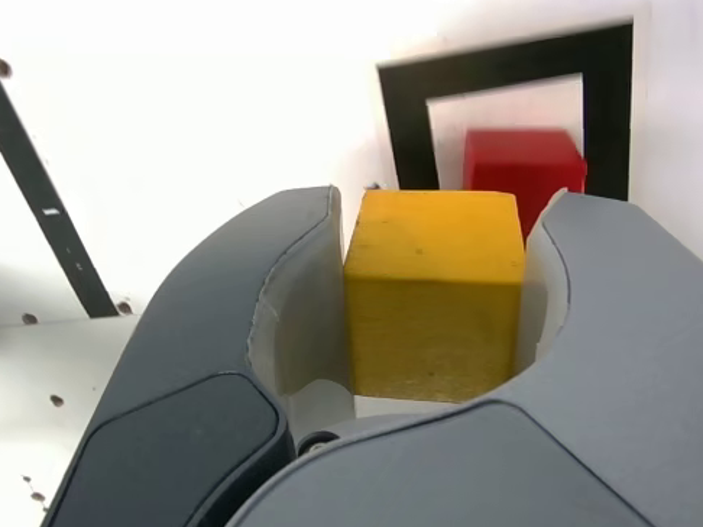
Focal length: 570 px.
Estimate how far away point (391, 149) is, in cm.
24.9
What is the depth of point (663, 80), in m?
0.22
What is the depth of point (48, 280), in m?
0.31
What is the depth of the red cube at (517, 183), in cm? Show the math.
Actual size ~ 4.2 cm
Endpoints: (465, 183), (583, 183)
Apparent size = 583 - 465 = 118 px
Distance = focal length * actual size / apparent size = 570 * 4.2 / 118 = 20.3 cm
